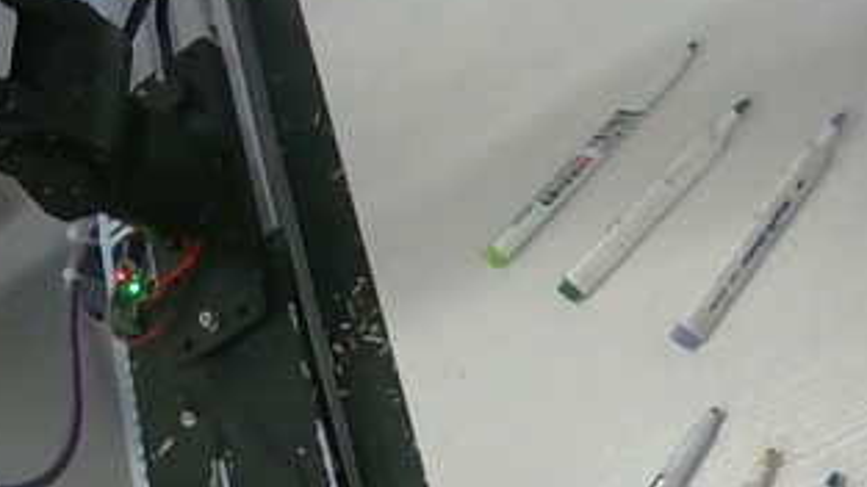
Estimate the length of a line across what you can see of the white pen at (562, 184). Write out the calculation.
Actual size: about 13.3 cm
Opposite edges: (489, 262), (697, 43)
Apparent size = sqrt((697 - 489)^2 + (262 - 43)^2) = 302 px
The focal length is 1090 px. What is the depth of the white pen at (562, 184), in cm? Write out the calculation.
Distance from the camera = focal length * actual size / apparent size = 1090 * 13.3 / 302 = 48.0 cm
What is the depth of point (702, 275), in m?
0.447
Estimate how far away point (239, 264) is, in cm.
56.9
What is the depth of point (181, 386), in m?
0.577
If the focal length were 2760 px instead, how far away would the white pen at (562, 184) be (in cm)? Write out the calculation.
Distance from the camera = focal length * actual size / apparent size = 2760 * 13.3 / 302 = 121.5 cm
